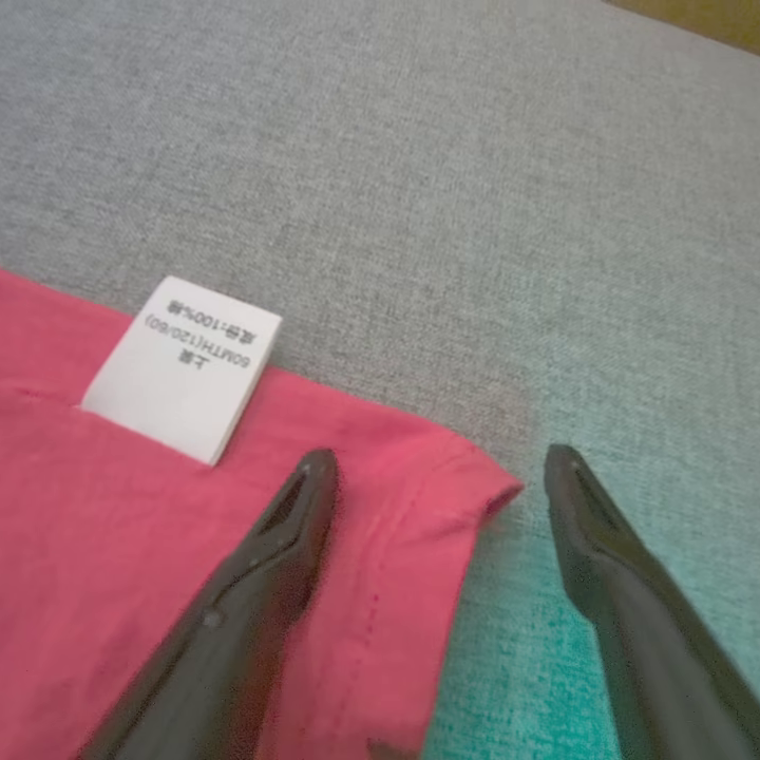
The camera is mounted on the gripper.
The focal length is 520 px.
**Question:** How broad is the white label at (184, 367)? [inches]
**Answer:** ~1in.

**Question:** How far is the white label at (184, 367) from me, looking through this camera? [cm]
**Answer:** ~10cm.

